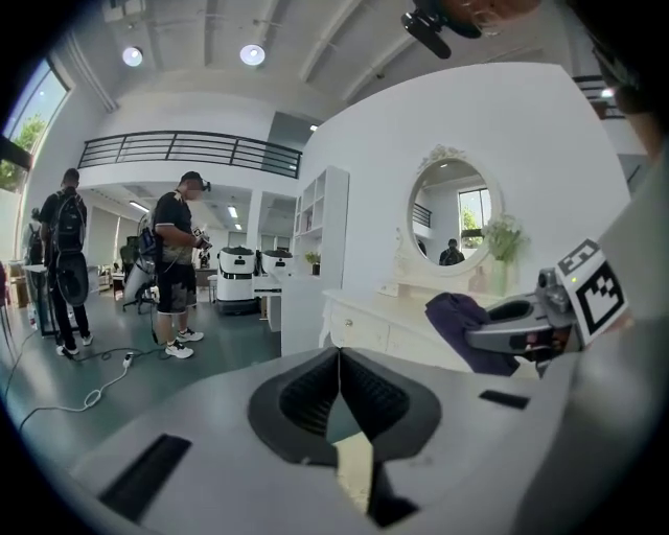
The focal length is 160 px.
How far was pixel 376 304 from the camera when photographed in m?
0.654

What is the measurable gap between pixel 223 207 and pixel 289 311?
444.4 centimetres

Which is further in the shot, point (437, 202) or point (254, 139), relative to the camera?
point (254, 139)

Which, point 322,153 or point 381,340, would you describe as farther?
point 322,153

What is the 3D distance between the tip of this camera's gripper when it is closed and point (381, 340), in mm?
499

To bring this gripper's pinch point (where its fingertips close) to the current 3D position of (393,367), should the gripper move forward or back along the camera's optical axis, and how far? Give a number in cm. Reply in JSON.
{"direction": "back", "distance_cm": 4.1}

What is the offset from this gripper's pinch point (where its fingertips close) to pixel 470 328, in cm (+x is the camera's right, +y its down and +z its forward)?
(15.8, 2.1, 4.1)

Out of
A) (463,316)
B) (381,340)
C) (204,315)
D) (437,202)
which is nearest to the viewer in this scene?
(463,316)

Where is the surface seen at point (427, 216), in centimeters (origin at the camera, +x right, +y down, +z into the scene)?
(53.6, -30.2, 82.4)

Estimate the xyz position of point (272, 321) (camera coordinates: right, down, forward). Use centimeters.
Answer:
(-78.7, 66.3, 183.0)

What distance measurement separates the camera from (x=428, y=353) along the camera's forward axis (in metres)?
0.365

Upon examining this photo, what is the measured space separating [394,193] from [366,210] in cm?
30.9

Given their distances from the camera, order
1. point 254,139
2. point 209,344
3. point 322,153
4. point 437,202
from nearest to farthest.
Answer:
1. point 437,202
2. point 209,344
3. point 322,153
4. point 254,139

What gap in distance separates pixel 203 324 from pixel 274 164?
356.5 centimetres

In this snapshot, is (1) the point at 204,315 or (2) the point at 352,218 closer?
(2) the point at 352,218

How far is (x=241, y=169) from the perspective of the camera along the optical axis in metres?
2.754

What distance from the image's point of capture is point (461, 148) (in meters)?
0.604

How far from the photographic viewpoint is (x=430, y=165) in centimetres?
72.5

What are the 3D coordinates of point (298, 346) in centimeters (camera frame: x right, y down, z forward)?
(-35.0, 74.0, 137.7)

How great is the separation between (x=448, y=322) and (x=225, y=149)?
4403 millimetres

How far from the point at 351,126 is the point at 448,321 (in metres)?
2.273

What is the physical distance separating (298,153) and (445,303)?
453.2cm

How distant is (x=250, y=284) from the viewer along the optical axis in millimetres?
2374

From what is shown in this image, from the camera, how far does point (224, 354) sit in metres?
1.195

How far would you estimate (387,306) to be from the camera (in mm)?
626

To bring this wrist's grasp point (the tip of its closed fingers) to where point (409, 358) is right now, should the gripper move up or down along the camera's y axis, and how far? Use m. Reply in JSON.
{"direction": "down", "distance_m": 0.228}

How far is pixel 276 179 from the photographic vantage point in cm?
311.7
